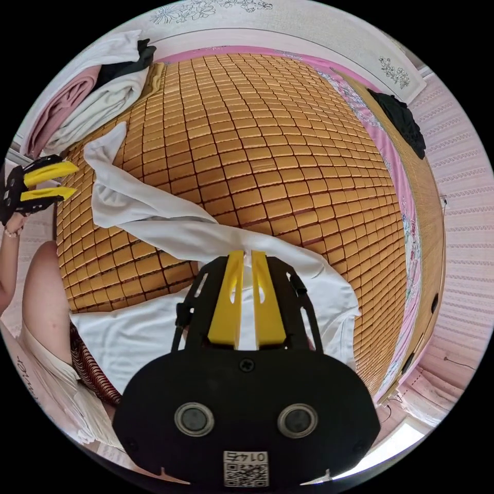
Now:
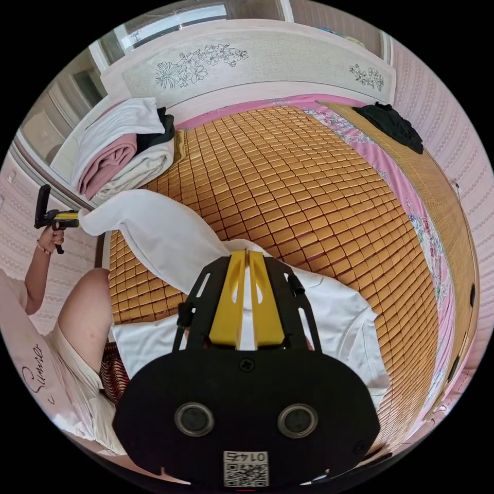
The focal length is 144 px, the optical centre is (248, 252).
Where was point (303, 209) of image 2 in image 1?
[306, 178]
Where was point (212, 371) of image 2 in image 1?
on the gripper
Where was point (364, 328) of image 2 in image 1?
[345, 321]
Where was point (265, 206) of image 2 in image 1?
[259, 164]
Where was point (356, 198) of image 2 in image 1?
[362, 182]
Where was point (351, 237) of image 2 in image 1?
[351, 225]
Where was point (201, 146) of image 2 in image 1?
[182, 79]
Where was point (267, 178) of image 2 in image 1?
[265, 128]
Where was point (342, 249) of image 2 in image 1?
[340, 236]
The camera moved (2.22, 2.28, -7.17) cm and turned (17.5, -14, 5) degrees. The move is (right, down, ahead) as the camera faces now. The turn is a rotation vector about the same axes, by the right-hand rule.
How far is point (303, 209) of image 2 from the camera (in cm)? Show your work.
Match in image 1: (306, 178)
Lens distortion: too large to triangulate
Depth by eye ≈ 27.3 cm
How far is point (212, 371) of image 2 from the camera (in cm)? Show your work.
Match in image 1: it moves with the camera, so can't triangulate
Depth by eye ≈ 4.1 cm
